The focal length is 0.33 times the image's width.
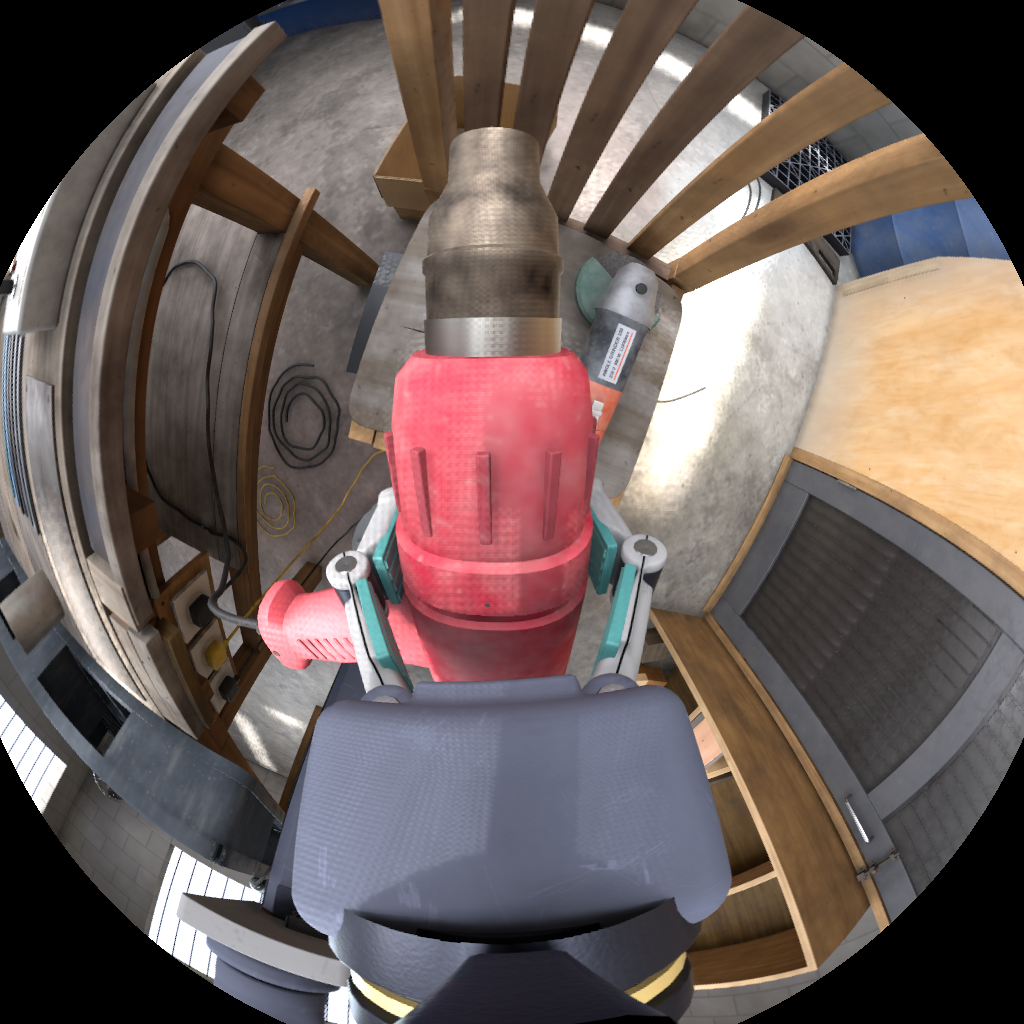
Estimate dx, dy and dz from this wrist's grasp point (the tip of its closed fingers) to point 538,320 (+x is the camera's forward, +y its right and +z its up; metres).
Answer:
(-0.069, 0.013, 0.045)

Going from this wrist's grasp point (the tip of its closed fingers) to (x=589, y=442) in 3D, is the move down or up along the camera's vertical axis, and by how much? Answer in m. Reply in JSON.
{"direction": "up", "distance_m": 0.020}

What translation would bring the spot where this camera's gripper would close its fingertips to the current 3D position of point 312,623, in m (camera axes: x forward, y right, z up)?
(0.001, -0.089, -0.052)

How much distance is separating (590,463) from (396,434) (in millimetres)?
49

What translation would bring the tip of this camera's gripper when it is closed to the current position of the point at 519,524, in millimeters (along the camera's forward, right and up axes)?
(-55, 9, -1)

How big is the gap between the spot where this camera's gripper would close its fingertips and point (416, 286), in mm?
339

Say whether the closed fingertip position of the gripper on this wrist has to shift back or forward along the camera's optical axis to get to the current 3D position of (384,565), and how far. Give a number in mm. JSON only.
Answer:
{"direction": "back", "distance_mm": 34}

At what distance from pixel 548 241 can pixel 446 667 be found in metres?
0.14

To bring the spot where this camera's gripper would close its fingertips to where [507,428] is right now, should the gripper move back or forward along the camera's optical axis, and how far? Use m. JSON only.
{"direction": "back", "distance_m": 0.067}

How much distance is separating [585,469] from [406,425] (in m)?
0.05

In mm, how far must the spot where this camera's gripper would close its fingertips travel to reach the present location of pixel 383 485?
854

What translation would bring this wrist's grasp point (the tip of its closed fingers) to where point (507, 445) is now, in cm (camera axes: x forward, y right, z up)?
(-6.6, 0.7, 1.6)

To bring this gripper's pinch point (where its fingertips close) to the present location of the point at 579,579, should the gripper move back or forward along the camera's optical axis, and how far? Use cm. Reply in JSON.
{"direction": "back", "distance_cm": 3.7}

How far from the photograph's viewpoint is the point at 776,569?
0.90m

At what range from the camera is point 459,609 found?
0.09 meters

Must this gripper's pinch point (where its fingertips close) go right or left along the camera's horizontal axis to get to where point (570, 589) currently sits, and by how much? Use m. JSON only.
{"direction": "right", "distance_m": 0.025}

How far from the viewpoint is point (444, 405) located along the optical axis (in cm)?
6.8

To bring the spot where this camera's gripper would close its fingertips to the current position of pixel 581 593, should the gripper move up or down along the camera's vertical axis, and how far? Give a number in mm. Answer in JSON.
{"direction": "down", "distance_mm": 25}

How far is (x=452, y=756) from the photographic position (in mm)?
43

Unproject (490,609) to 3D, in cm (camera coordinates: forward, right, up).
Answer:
(9.2, -0.6, -2.7)
